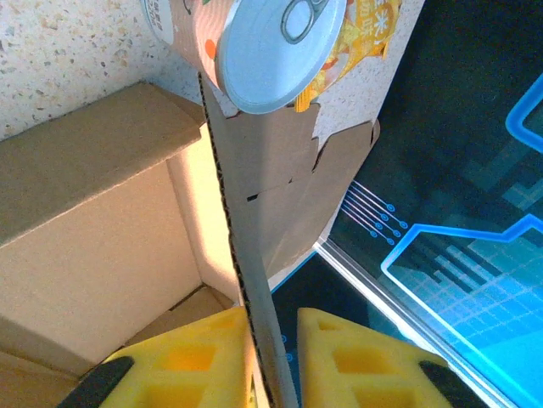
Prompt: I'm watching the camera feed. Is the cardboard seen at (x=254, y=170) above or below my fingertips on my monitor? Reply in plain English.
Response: In the photo, the cardboard seen at (x=254, y=170) is above the fingertips.

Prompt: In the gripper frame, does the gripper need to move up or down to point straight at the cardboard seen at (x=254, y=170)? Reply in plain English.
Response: In the end effector's frame, the vertical direction toward the cardboard seen at (x=254, y=170) is down.

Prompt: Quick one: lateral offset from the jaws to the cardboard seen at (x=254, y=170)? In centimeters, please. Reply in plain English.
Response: Relative to the jaws, the side-to-side position of the cardboard seen at (x=254, y=170) is 2.2 cm to the left.

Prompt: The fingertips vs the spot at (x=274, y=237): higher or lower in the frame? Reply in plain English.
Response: In the frame, the fingertips appear lower than the spot at (x=274, y=237).

